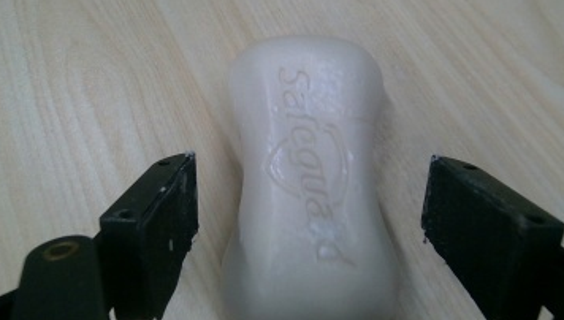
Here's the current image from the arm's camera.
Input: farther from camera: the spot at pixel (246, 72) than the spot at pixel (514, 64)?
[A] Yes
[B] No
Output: B
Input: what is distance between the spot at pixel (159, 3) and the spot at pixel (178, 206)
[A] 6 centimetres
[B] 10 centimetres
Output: B
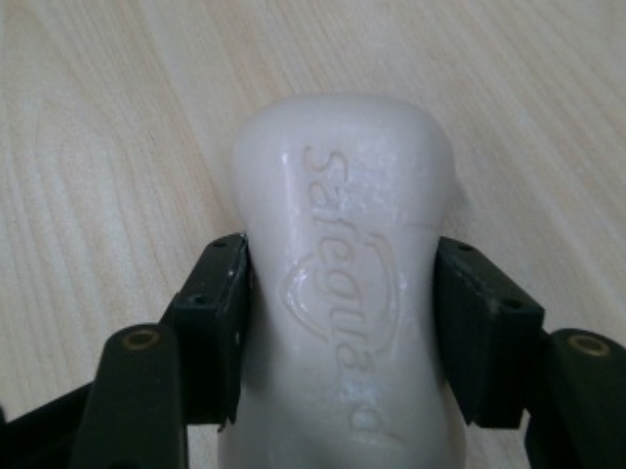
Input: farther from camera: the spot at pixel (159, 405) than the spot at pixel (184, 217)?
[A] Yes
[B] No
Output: B
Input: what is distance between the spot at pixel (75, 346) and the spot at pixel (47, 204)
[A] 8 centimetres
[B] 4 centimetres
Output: B
